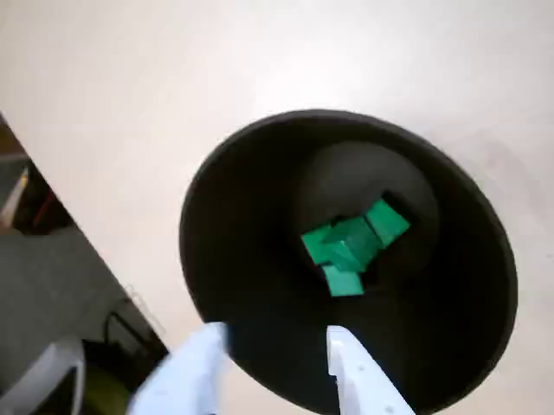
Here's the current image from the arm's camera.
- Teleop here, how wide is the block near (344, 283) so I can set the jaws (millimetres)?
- It measures about 23 mm.
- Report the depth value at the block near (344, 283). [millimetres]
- That's 214 mm.
